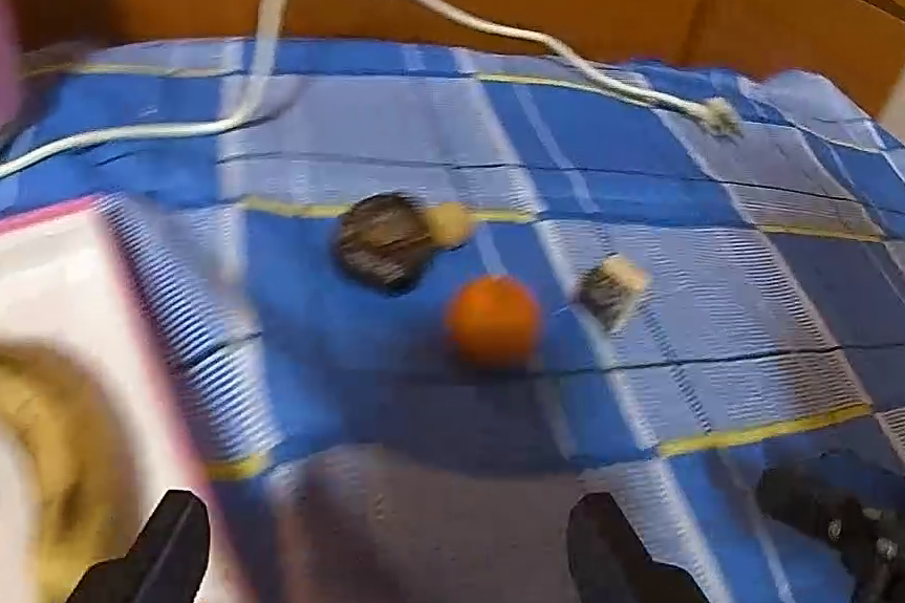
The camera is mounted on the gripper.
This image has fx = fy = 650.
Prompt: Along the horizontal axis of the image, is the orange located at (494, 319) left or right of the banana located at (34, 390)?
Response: right

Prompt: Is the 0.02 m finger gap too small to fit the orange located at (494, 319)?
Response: yep

